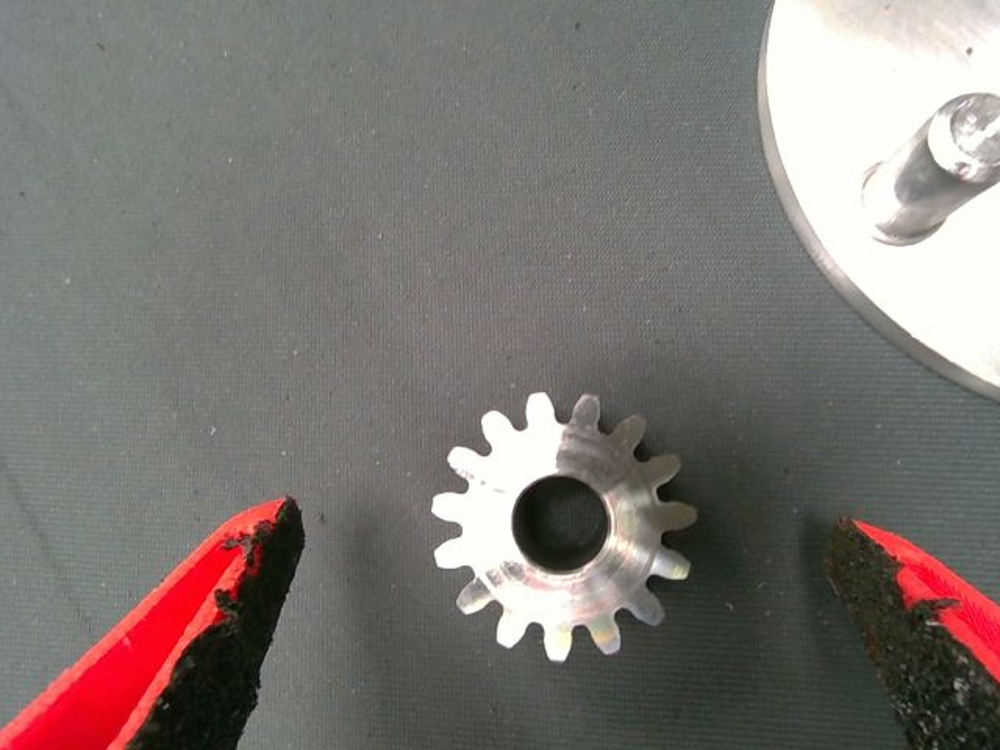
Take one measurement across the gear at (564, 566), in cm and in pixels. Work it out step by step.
Actual size: about 3.6 cm
Edges: (564, 424), (564, 658)
Size in the image = 658 - 424 = 234 px
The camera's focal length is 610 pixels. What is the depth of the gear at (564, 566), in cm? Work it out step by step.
Depth = focal length * actual size / size in the image = 610 * 3.6 / 234 = 9.4 cm
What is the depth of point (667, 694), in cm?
11.1
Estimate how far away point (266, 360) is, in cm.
12.7
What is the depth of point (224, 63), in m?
0.14
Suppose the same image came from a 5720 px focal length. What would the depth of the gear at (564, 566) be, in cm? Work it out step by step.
Depth = focal length * actual size / size in the image = 5720 * 3.6 / 234 = 88.0 cm
